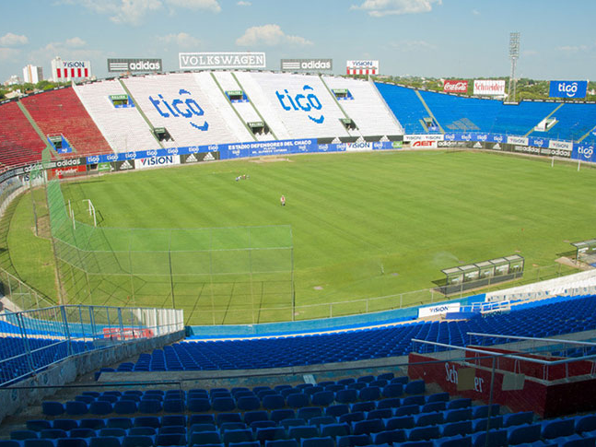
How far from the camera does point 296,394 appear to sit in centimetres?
880

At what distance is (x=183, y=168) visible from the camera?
195ft

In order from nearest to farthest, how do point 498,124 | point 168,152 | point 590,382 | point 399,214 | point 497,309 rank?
point 590,382 < point 497,309 < point 399,214 < point 168,152 < point 498,124

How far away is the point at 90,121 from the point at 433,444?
66.7 metres

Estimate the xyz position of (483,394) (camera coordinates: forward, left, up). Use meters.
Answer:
(8.67, -3.31, -3.07)

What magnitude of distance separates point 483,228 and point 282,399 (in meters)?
28.6

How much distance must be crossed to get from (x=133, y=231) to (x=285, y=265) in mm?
10864

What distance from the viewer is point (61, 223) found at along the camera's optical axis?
27.5 metres

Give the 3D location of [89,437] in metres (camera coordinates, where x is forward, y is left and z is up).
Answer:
(6.83, 2.94, -3.02)

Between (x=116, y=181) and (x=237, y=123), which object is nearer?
(x=116, y=181)

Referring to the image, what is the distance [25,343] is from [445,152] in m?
66.8

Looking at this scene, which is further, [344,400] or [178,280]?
[178,280]

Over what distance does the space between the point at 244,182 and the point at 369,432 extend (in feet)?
142

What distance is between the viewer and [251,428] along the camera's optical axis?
23.9ft

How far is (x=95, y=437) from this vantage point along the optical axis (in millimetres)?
6647

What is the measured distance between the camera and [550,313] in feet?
58.2

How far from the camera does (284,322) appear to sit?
21.5 meters

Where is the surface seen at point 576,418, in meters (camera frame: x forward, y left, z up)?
(6.91, -3.96, -2.78)

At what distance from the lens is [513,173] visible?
53.6 metres

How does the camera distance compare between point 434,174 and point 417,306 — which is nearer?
point 417,306

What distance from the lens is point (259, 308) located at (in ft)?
74.4

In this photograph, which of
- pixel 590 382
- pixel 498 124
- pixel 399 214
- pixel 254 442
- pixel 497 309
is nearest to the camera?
pixel 254 442

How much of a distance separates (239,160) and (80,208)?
2831cm
